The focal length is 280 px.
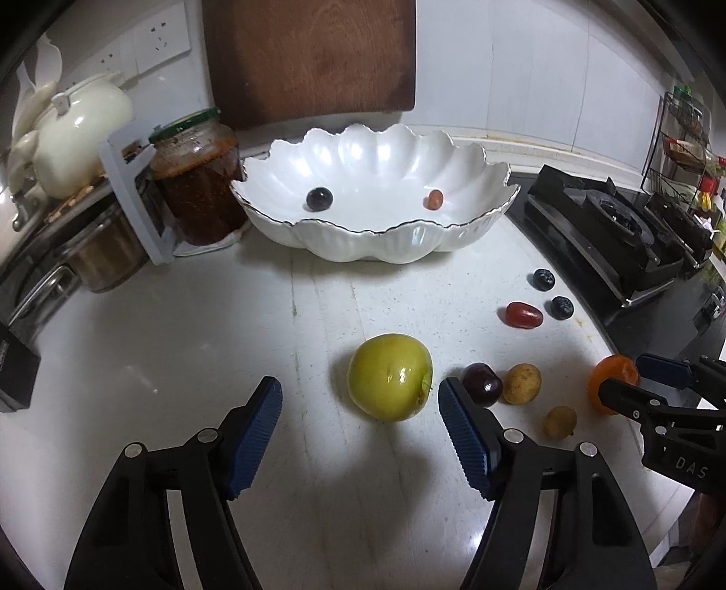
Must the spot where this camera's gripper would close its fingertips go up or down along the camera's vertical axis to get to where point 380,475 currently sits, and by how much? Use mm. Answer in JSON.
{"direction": "down", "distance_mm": 58}

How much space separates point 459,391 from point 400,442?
0.07 meters

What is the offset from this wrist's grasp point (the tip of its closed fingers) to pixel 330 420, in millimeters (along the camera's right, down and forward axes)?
(-17, 33, 27)

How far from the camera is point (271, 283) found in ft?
0.77

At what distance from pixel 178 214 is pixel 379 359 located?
262 millimetres

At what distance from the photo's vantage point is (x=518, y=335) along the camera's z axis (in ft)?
0.61

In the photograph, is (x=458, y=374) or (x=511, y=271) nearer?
(x=458, y=374)

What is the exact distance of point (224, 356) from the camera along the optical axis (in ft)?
0.62

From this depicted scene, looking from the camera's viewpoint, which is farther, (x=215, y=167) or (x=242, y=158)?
(x=242, y=158)

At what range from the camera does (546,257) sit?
0.801 ft

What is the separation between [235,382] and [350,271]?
130mm

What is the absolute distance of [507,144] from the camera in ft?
1.26

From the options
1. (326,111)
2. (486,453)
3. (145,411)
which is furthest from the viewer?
(326,111)

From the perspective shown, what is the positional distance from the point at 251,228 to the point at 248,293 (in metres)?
0.11

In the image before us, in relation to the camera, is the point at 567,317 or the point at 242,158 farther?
the point at 242,158

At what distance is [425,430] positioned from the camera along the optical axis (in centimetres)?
15.0

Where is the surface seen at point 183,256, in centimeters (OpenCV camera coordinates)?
(-20.3, -6.0, 27.2)

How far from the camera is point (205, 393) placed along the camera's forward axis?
0.554ft

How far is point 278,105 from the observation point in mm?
276

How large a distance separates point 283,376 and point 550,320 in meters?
0.21

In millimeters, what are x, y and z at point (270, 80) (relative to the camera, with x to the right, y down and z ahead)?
(-111, -283, 247)

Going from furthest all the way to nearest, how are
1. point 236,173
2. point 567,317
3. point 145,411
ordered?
point 236,173
point 567,317
point 145,411

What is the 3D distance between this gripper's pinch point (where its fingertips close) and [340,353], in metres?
0.06

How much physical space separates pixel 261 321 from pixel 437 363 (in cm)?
13.4

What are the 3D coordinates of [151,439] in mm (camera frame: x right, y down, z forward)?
(-150, 94, 143)

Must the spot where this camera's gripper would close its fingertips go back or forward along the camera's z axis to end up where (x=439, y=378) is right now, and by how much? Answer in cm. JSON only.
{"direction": "forward", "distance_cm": 4.1}

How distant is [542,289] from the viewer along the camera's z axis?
0.21 metres
